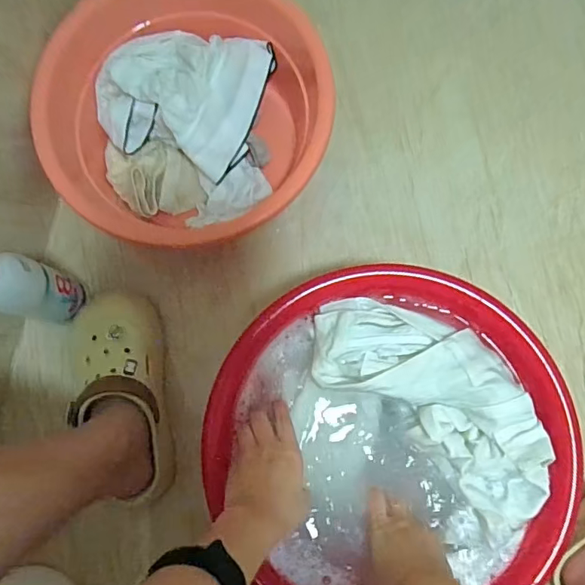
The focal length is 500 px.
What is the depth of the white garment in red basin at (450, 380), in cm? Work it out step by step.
Edges: (320, 307), (545, 502)
Real span ≈ 30.0 cm
Span in the image = √((545 − 320)² + (502 − 307)²) = 298 px
Depth = focal length × real span ÷ span in the image = 500 × 30.0 ÷ 298 = 50.3 cm
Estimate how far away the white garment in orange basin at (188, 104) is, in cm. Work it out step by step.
Edges: (95, 81), (268, 81)
Real span ≈ 21.2 cm
Span in the image = 268 − 95 = 173 px
Depth = focal length × real span ÷ span in the image = 500 × 21.2 ÷ 173 = 61.3 cm
